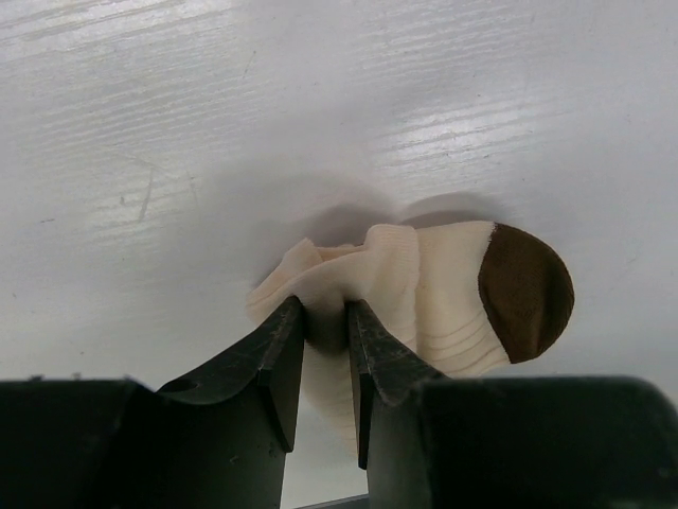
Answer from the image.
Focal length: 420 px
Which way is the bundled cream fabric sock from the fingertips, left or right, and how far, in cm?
6.1 cm right.
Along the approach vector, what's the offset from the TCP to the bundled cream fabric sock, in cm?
1.4 cm.
